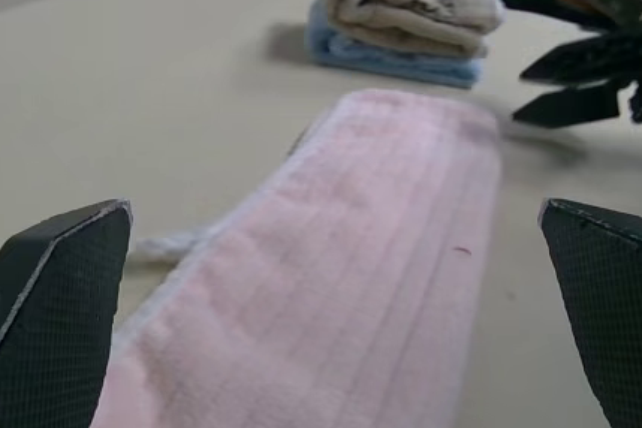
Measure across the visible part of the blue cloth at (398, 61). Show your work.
True size ≈ 15.0 cm
Edge pixels: (307, 28), (470, 87)
Apparent size = √((470 − 307)² + (87 − 28)²) = 173 px
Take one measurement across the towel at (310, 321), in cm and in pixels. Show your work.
True size ≈ 12.5 cm
Edge pixels: (155, 293), (467, 351)
Apparent size = √((467 − 155)² + (351 − 293)²) = 317 px
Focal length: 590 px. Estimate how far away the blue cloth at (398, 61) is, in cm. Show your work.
Depth = focal length × true size / apparent size = 590 × 15.0 / 173 = 51.2 cm
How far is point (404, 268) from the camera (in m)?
0.27
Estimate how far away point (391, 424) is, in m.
0.20
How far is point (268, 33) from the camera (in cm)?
58.3
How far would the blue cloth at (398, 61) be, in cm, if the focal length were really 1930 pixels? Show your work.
Depth = focal length × true size / apparent size = 1930 × 15.0 / 173 = 167.3 cm
